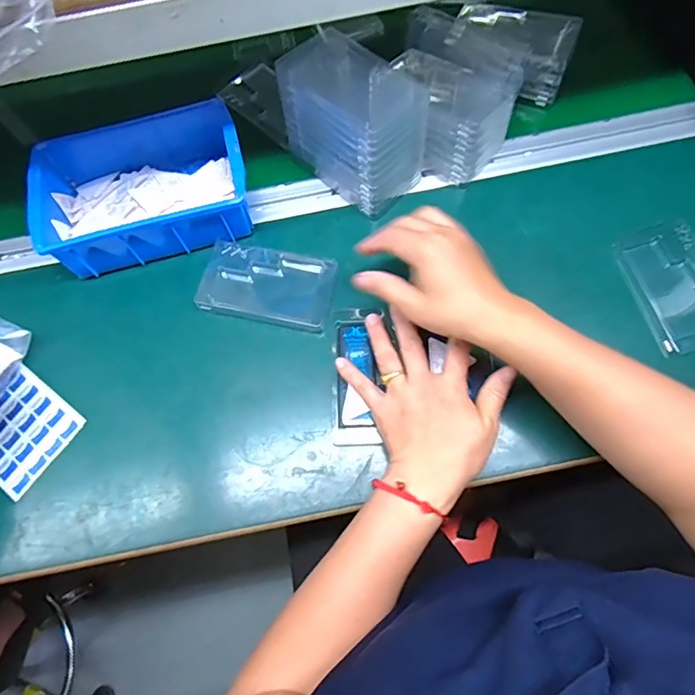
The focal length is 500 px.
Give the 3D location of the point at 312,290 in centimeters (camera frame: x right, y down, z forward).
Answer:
(-3.4, -5.6, 48.8)

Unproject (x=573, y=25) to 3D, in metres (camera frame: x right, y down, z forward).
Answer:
(0.233, -0.332, 0.513)

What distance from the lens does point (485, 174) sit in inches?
21.36

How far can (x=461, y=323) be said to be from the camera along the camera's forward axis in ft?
1.21

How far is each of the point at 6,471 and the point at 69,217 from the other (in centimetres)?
25.4

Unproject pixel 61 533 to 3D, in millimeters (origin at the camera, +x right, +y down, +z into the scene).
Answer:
(-246, 160, 428)

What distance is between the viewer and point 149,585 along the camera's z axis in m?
1.20

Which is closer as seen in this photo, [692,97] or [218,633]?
[692,97]

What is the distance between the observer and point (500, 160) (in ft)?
1.77

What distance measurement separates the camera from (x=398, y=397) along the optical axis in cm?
40.7

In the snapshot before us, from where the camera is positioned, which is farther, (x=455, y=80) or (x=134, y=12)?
(x=455, y=80)

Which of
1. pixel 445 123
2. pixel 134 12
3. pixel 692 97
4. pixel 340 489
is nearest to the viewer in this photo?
pixel 134 12

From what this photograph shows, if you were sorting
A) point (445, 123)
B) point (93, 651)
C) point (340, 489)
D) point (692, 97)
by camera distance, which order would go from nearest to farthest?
point (340, 489) → point (445, 123) → point (692, 97) → point (93, 651)

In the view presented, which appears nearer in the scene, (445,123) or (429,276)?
(429,276)

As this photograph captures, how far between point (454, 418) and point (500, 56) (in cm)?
37.1

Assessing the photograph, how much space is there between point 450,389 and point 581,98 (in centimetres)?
51.6

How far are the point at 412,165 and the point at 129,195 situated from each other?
0.956ft

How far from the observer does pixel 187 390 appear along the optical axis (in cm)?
47.4

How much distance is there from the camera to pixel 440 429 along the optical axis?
1.291ft

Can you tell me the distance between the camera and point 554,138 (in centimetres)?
53.8

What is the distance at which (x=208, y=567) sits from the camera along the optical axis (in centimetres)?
131.1

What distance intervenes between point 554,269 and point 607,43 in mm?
344

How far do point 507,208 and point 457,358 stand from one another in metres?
0.18
